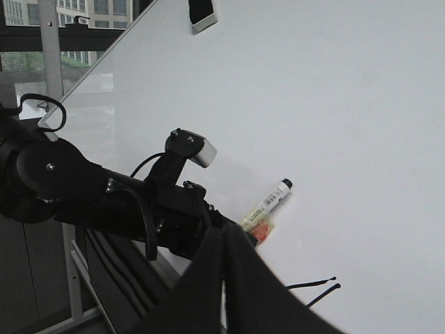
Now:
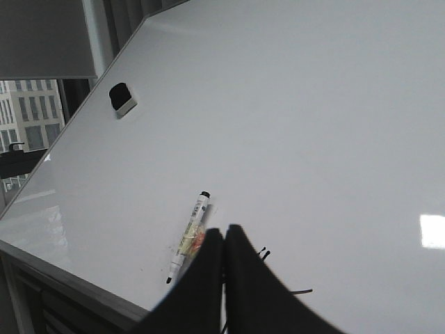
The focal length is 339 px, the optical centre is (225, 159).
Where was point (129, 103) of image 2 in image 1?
[209, 19]
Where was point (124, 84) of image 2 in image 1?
out of view
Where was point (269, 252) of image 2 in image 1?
[339, 285]
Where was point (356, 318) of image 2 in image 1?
out of view
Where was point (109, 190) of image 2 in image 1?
[167, 121]
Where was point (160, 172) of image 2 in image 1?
[228, 122]
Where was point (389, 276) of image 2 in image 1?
out of view
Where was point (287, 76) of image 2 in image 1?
[426, 49]
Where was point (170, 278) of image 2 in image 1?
hidden
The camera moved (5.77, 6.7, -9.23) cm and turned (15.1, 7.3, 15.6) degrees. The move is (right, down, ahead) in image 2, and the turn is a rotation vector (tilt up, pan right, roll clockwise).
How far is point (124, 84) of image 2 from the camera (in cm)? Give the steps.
Match in image 1: out of view, so can't triangulate
Depth ≈ 85.0 cm
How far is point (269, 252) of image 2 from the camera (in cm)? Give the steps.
Match in image 1: (339, 285)
Lens distortion: small
With the camera's turn undone = (339, 285) rotated by (-15.1, -7.3, -15.6) degrees = (349, 356)
Parallax in y = 356 − 252 = 104 px
Pixels from centre = 356 − 159 = 197 px
Depth = (focal length × move down − pixels from centre × move ahead) ÷ parallax = (339 × 6.7 − 197 × (-9.23)) ÷ 104 = (2271.3 − (-1818.31)) ÷ 104 = 4089.61 ÷ 104 = 39.3 cm
